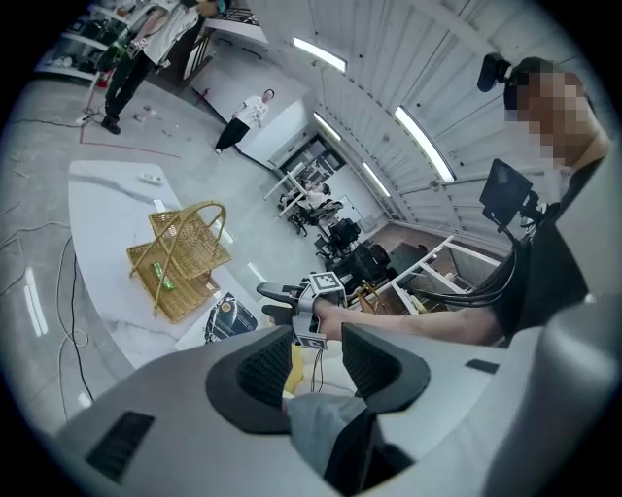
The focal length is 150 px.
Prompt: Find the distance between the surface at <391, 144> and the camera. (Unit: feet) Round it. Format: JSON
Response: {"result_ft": 9}

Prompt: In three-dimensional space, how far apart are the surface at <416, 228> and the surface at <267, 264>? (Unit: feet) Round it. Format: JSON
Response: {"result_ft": 13}

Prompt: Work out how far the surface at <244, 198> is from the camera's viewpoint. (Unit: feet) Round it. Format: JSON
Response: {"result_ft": 7}

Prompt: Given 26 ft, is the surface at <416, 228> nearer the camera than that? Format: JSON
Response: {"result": true}

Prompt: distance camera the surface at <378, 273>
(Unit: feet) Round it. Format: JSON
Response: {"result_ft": 6}

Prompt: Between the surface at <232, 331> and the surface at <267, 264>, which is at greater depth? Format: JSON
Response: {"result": "surface at <267, 264>"}

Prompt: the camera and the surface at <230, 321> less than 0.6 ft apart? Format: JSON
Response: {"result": false}

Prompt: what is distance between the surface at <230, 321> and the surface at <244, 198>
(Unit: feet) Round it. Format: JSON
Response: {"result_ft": 8}

